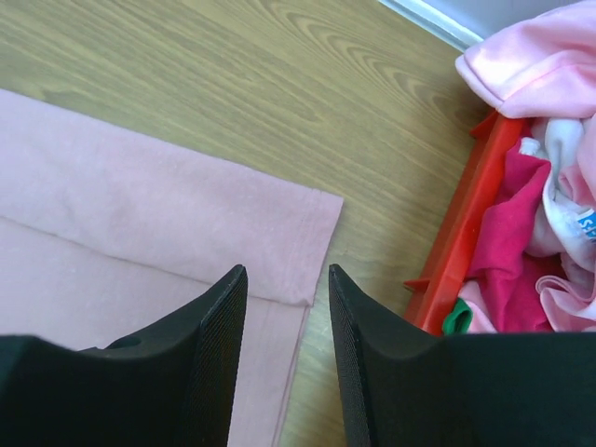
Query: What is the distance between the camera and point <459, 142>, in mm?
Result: 321 millimeters
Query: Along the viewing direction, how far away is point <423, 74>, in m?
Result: 0.329 meters
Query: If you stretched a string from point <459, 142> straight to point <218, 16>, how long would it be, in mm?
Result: 236 millimeters
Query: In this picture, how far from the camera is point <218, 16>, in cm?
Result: 31.1 centimeters
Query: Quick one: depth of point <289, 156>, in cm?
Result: 29.5 centimeters
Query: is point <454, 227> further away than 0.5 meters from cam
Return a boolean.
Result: False
